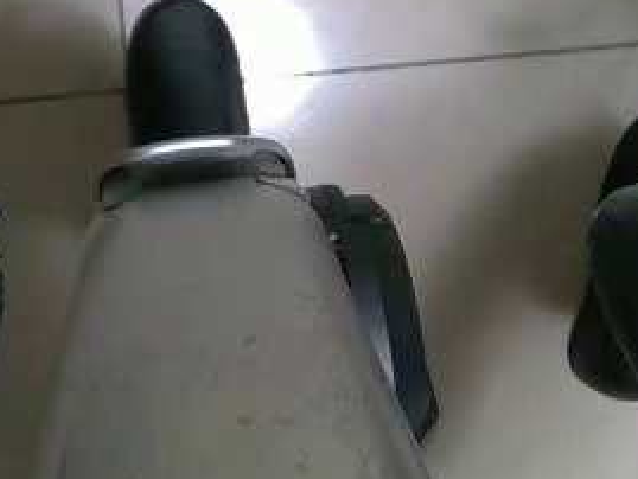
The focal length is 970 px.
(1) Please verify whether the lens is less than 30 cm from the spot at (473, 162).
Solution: No.
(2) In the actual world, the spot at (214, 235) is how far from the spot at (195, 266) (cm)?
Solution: 1.7 cm.
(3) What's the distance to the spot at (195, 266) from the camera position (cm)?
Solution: 19.1 cm.
